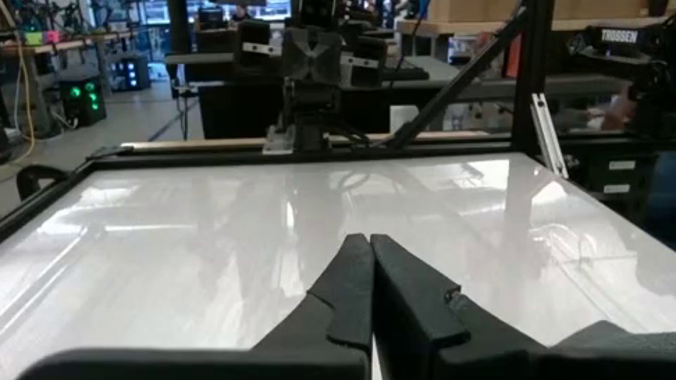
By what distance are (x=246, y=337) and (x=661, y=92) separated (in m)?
0.798

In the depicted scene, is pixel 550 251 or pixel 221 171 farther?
pixel 221 171

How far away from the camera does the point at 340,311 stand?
0.224ft

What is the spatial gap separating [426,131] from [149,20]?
505.6 centimetres

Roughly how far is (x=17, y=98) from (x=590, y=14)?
15.238ft

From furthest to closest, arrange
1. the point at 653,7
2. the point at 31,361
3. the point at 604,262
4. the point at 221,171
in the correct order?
the point at 653,7 > the point at 221,171 > the point at 604,262 > the point at 31,361

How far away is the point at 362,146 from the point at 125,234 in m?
0.398

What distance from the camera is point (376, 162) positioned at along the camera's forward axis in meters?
0.740

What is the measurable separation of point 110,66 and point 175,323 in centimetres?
548.4

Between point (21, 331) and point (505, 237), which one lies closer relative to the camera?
point (21, 331)

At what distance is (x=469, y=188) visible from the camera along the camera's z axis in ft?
2.061

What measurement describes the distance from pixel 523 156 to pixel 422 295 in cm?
74.3

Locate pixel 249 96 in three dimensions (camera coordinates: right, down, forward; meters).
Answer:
(-0.238, -0.250, 1.204)

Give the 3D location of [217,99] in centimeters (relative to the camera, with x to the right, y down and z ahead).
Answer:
(-32.8, -24.6, 121.8)

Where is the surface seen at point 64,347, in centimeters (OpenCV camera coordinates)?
(-21.4, 12.3, 34.6)

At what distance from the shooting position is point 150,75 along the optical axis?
5254mm

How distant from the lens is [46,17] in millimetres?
4295

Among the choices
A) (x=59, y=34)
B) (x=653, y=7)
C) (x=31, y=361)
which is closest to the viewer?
(x=31, y=361)

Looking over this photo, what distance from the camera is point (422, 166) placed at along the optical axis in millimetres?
714

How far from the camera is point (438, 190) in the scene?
2.052 feet

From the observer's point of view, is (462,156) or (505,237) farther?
(462,156)

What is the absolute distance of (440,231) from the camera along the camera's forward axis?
51.0 cm

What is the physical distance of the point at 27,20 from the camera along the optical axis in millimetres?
4170
